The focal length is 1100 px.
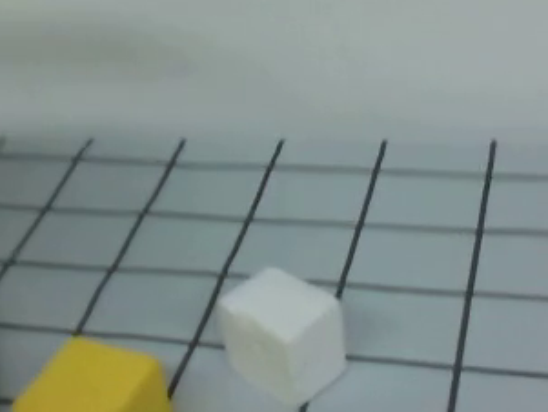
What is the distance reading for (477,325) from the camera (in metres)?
0.394

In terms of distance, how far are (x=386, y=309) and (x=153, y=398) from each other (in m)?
0.102

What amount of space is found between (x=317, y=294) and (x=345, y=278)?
59mm

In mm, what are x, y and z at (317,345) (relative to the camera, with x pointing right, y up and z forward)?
(14, -46, 362)

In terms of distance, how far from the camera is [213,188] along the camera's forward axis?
485 mm

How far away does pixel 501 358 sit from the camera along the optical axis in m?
0.380

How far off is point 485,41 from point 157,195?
0.154 meters

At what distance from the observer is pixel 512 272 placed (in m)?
0.417

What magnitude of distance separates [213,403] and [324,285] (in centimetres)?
7.3

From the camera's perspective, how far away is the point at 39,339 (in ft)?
1.347

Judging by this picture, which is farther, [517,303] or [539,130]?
[539,130]

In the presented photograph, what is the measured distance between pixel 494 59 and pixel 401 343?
14.2 centimetres

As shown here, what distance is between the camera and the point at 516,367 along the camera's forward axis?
1.233 feet

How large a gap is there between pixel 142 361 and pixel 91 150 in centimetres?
19.8

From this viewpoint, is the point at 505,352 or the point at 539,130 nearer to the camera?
the point at 505,352

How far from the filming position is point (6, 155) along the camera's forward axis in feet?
1.723

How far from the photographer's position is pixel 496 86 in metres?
0.476

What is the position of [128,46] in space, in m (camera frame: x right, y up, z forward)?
(-0.067, 0.074, 0.511)

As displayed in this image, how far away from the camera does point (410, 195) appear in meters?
0.465

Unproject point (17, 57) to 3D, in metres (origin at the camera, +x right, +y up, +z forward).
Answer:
(-0.124, 0.072, 0.531)
